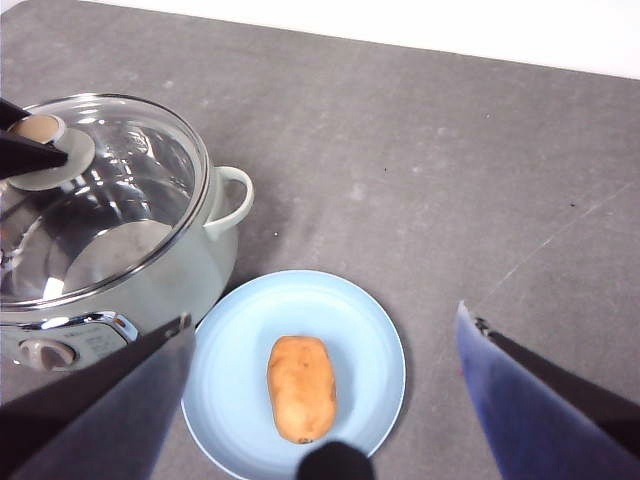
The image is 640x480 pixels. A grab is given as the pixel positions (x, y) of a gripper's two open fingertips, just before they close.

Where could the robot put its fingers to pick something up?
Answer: [[257, 395], [347, 384]]

